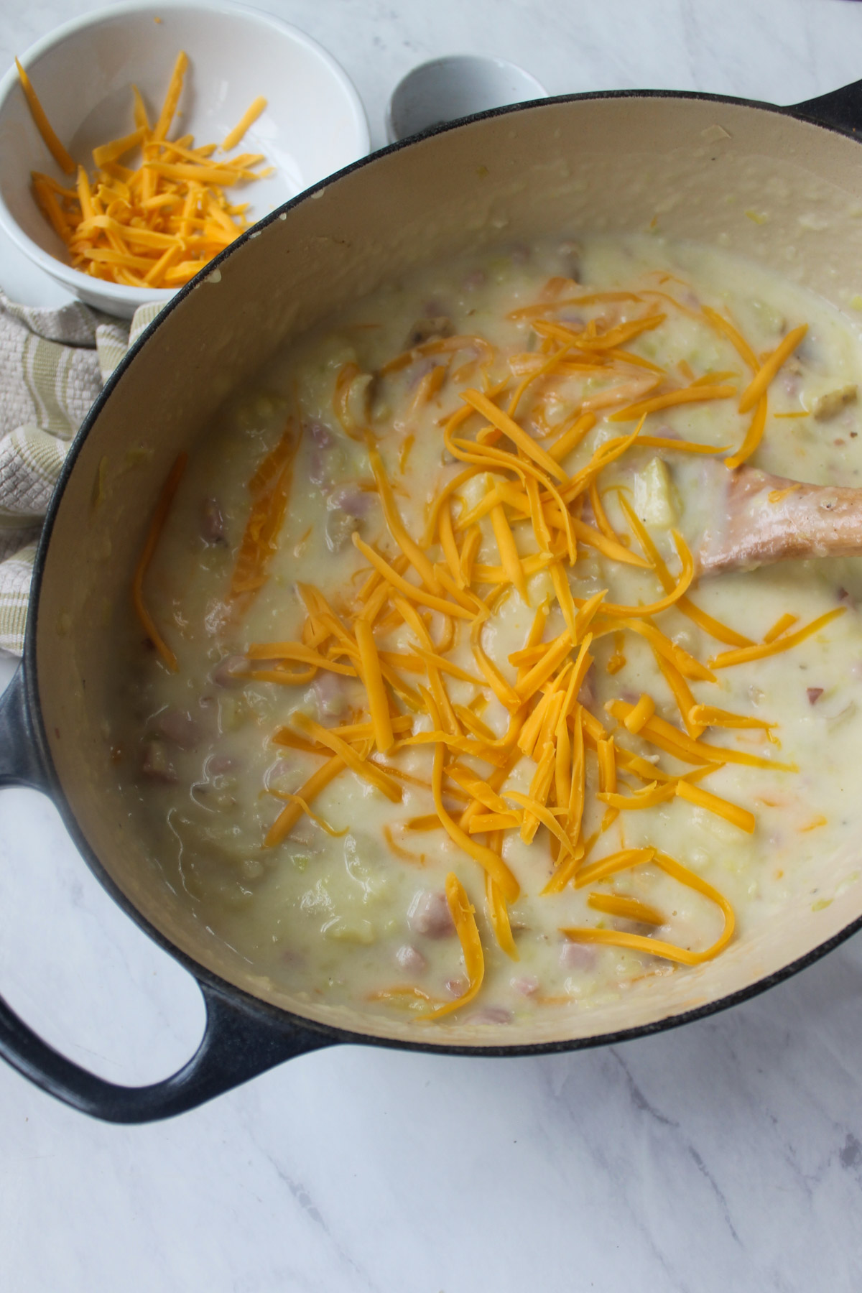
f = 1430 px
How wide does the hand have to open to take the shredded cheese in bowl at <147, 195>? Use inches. 3.0 in
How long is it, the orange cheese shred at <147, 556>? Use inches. 2.6 in
